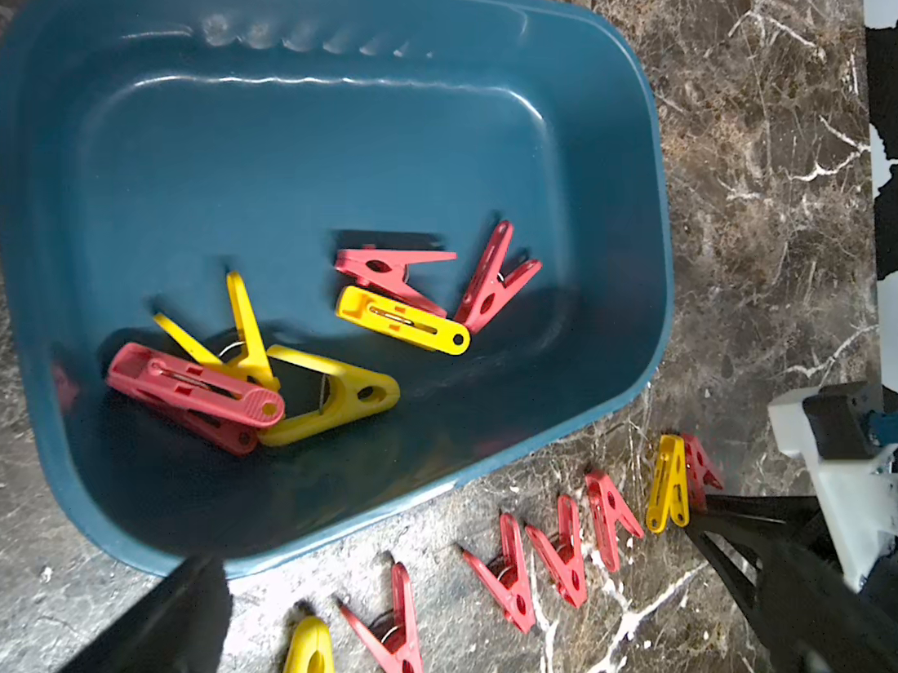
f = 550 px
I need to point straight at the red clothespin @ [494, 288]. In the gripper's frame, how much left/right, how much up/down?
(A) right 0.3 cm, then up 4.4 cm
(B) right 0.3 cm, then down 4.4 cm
B
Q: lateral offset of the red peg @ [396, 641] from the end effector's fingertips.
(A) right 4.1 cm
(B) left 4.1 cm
B
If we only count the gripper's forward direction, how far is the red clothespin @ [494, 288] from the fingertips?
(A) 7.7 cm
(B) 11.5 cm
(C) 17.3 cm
C
